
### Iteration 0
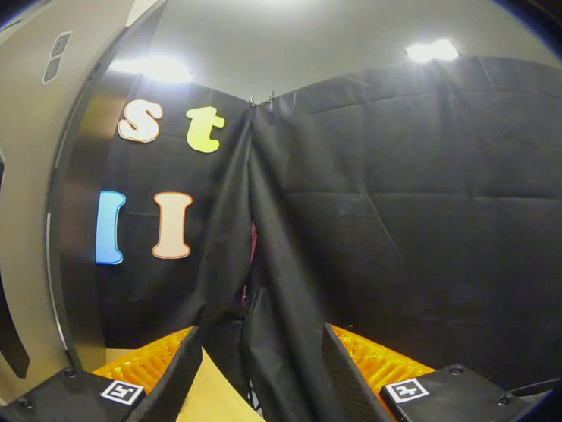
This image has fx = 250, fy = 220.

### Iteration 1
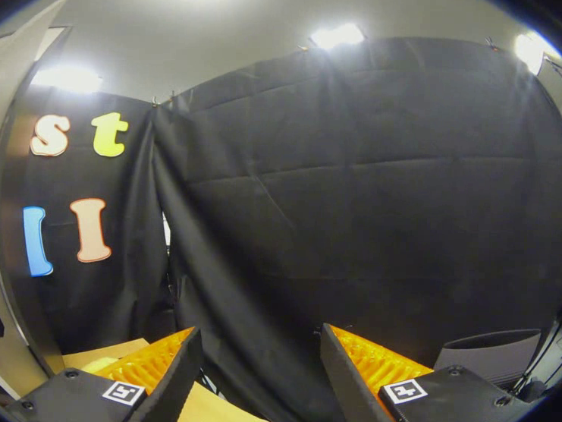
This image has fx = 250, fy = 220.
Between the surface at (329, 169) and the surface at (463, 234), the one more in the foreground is the surface at (463, 234).
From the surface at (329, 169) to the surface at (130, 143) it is 988 mm.
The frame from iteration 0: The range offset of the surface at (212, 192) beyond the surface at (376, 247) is 435 mm.
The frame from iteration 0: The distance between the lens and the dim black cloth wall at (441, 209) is 515 mm.
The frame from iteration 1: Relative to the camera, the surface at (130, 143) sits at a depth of 1006 mm.
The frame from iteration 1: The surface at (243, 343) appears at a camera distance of 736 mm.
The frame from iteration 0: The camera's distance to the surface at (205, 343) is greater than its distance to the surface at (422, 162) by 339 mm.
